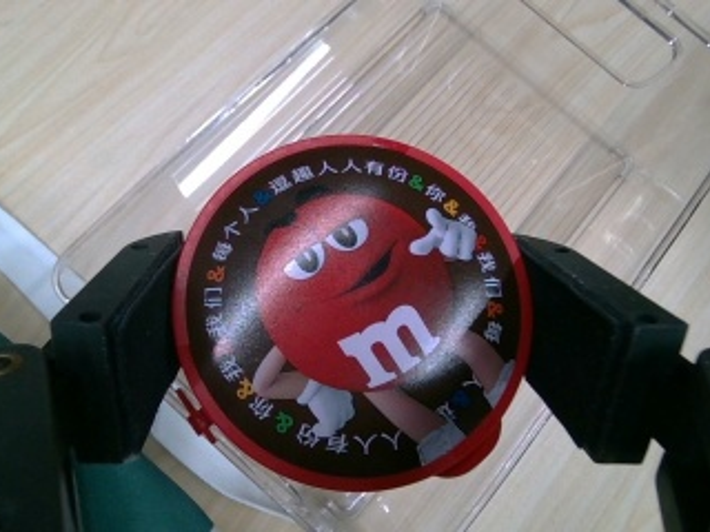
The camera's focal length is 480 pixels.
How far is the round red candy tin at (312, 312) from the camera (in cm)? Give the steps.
Actual span ≈ 6.1 cm
Opposite edges: (174, 312), (529, 312)
Apparent span = 529 - 174 = 355 px
Distance = focal length * actual span / apparent span = 480 * 6.1 / 355 = 8.2 cm
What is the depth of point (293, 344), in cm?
7.9
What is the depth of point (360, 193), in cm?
8.3
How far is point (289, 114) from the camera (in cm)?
26.5
